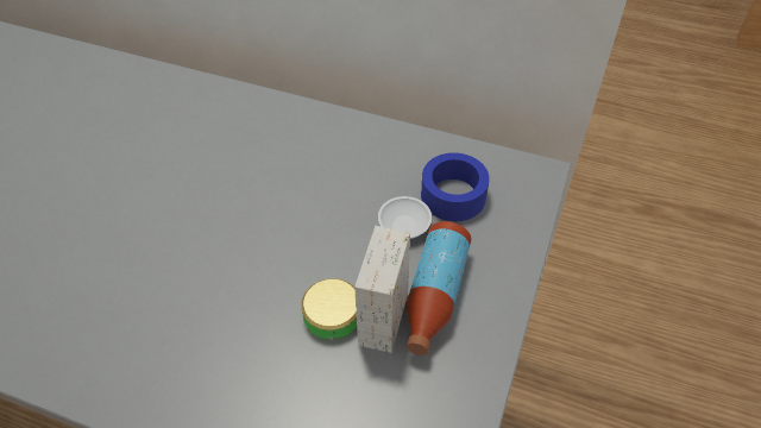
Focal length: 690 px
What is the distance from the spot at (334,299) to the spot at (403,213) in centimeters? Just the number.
21.1
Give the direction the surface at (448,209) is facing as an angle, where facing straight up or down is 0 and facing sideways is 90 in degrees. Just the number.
90
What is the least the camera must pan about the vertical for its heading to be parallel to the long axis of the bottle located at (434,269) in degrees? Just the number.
17
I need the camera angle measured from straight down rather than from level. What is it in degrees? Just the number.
40
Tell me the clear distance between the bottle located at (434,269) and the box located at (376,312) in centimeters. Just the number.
0.5
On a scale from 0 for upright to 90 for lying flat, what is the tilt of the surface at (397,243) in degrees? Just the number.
90
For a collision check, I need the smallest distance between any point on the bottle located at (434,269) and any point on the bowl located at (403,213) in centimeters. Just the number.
1.1
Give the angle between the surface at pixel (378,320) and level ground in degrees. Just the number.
90
